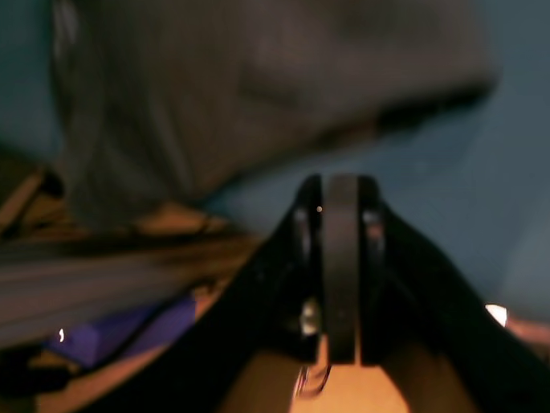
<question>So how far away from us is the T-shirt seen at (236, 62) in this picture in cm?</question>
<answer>Around 23 cm.</answer>
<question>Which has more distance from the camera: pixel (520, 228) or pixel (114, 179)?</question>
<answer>Pixel (114, 179).</answer>
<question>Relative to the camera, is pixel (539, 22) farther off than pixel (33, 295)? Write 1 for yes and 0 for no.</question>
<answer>0</answer>
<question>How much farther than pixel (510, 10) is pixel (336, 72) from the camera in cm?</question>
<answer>Around 3 cm.</answer>
